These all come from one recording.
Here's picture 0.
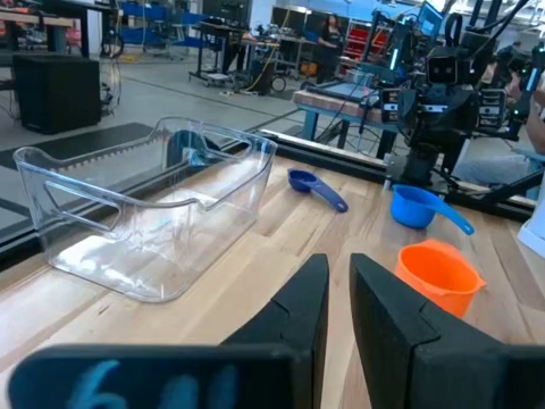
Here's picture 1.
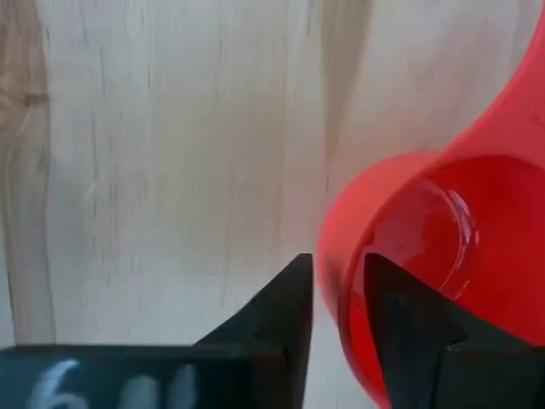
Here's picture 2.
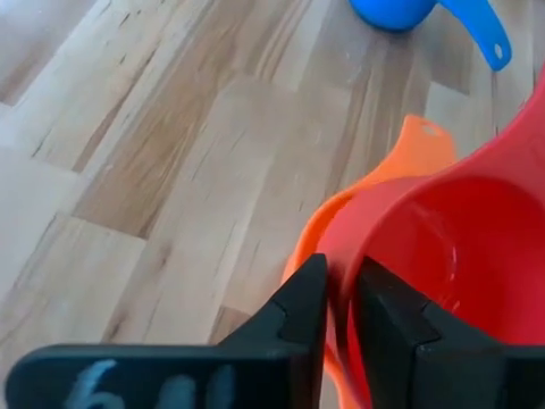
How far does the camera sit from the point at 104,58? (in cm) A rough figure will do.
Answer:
22
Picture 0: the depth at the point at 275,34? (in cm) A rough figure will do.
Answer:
430
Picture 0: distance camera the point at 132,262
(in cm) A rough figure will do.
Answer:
39
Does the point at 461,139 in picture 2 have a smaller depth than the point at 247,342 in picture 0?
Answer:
no
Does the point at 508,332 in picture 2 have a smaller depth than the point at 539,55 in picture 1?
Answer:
no
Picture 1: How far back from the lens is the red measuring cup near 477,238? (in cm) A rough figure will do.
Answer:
13
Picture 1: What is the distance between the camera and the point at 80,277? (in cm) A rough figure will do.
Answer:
13
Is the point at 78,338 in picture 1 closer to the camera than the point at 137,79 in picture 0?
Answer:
yes
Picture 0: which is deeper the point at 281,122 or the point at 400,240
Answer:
point at 281,122
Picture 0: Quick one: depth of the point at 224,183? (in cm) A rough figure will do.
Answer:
62
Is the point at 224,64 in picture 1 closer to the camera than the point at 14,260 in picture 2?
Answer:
yes
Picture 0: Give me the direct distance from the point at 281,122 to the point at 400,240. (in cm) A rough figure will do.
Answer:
340
